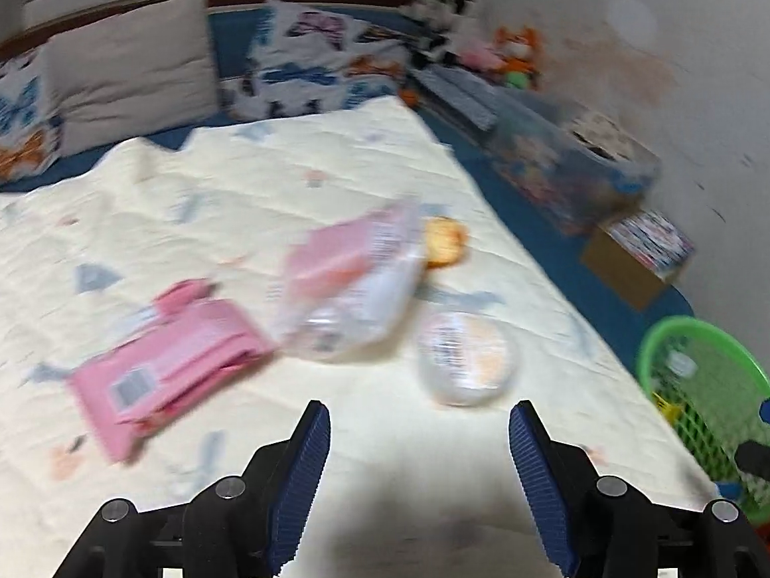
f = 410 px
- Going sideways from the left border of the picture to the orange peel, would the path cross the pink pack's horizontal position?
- Yes
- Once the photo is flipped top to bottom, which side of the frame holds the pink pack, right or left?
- Left
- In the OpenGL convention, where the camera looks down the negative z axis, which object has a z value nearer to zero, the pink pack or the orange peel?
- The pink pack
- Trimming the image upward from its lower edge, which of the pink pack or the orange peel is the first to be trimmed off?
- The pink pack
